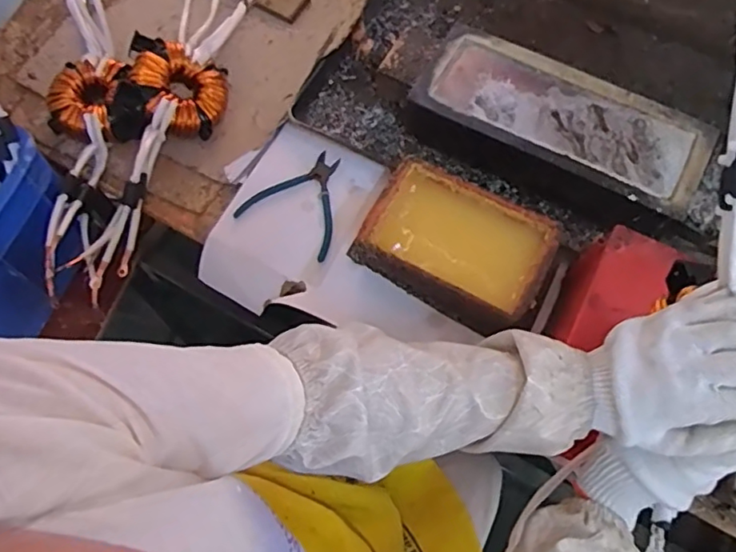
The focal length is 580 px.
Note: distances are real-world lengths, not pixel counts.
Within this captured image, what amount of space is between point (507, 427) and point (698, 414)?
127 millimetres

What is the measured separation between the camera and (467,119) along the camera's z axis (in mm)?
688

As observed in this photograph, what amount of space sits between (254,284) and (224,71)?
1.028ft

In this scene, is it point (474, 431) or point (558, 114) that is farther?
point (558, 114)

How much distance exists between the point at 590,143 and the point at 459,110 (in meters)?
0.155

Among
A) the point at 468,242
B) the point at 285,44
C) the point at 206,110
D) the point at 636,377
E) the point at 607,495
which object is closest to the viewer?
the point at 636,377

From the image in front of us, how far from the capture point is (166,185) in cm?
77.5

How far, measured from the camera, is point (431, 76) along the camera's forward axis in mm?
711

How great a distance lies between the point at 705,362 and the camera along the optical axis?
393 mm

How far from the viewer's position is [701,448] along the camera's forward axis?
40.5cm

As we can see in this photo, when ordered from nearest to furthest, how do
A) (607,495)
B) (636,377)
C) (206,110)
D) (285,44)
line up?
(636,377)
(607,495)
(206,110)
(285,44)

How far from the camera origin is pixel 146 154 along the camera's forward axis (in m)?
0.740

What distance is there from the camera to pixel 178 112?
2.462ft

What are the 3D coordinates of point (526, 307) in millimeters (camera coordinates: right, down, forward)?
(167, 33, 615)

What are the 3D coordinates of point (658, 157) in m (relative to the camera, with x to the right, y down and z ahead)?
(0.330, -0.135, 0.665)

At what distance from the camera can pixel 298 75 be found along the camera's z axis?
805 millimetres

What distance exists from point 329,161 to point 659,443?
50.3cm

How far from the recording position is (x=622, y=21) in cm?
84.3

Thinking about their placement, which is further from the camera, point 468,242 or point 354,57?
point 354,57

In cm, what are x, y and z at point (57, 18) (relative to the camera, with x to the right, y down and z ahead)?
(-46.5, -38.6, 87.3)

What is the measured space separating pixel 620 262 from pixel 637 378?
8.09 inches

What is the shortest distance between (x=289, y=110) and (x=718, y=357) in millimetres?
582

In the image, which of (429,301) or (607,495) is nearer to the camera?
(607,495)
